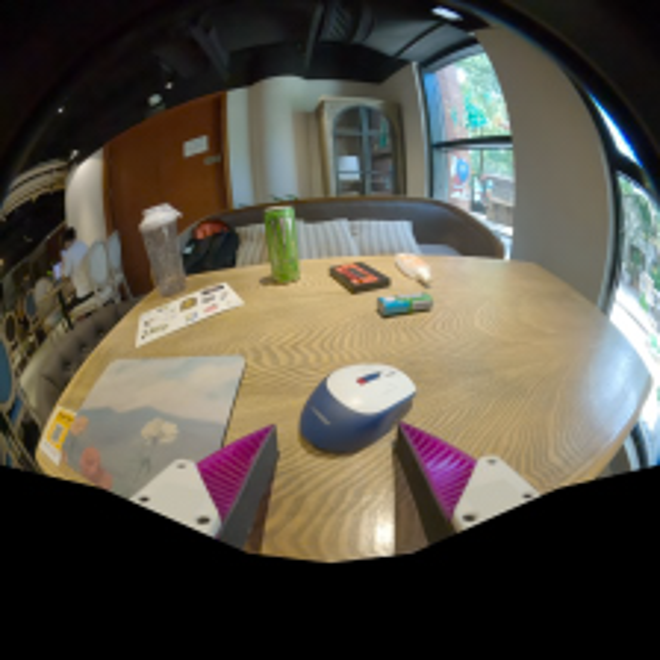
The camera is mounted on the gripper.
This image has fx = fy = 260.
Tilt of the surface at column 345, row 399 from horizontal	4 deg
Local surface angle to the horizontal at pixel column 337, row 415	29 deg
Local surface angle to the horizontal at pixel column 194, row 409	1 deg
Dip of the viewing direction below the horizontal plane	32 deg
